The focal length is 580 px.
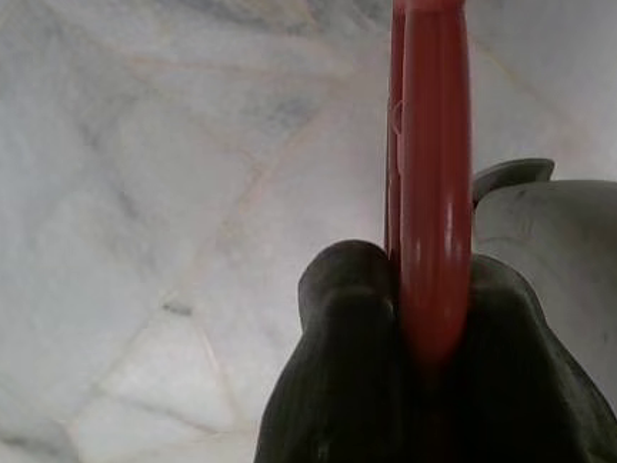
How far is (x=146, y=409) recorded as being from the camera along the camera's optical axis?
0.702 meters

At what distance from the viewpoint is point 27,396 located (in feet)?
2.364

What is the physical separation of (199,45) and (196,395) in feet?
1.290

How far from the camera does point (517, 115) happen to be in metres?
0.588

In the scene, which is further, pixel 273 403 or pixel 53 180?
pixel 53 180

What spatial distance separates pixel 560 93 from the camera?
0.579m

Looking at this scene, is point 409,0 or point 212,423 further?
point 212,423

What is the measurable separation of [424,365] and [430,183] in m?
0.021

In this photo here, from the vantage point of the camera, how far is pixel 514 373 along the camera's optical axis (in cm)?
6.1

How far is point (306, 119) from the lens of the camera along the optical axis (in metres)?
0.620

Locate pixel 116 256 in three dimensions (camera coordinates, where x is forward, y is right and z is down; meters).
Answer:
(0.676, -0.215, 0.028)

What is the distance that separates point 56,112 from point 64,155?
0.047 m

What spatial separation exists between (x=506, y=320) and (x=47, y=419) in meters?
0.764

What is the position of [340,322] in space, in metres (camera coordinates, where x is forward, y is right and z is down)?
(0.069, 0.004, 0.011)

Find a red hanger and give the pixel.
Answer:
[434, 116]

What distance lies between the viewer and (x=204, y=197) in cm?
64.9

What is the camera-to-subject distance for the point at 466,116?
2.48 inches

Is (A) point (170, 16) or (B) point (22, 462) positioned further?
(B) point (22, 462)
